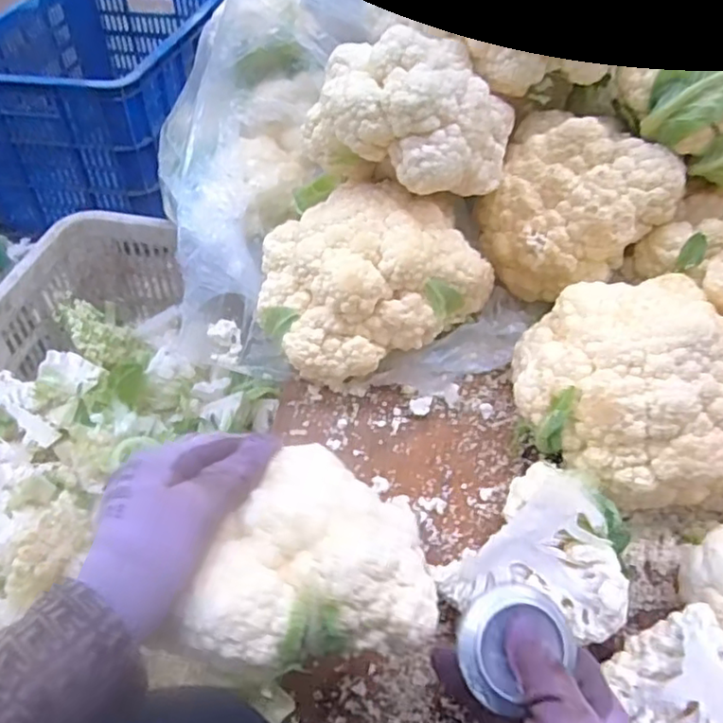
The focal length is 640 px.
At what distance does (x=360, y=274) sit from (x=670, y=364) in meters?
0.234

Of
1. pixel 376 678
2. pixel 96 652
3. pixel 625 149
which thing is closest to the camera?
pixel 96 652

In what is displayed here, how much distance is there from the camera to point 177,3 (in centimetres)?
141.7

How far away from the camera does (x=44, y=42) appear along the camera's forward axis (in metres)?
1.348

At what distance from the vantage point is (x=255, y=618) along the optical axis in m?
0.300

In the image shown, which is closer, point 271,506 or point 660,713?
point 271,506

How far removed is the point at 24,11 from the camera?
4.199 ft

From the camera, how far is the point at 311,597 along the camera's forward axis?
0.308 meters

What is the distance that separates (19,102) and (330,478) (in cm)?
100.2

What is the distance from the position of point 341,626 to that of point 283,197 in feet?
1.710

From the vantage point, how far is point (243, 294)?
2.084 feet

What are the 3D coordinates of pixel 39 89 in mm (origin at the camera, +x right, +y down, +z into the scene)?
(-517, -437, 1026)

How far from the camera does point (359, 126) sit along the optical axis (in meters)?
0.514

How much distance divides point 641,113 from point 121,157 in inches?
33.62

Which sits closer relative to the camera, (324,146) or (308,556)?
(308,556)

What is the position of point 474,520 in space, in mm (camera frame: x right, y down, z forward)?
(86, 121, 488)

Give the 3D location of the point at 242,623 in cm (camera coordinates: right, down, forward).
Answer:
(-5.5, 12.2, 29.8)

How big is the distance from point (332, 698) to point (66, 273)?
65.6cm

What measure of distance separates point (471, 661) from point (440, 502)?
17.8 cm

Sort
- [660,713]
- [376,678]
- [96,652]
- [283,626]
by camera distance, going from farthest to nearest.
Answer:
[376,678], [660,713], [283,626], [96,652]

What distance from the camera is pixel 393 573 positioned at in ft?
1.108

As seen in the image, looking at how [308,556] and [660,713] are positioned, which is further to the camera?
[660,713]

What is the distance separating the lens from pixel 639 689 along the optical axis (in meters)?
0.377
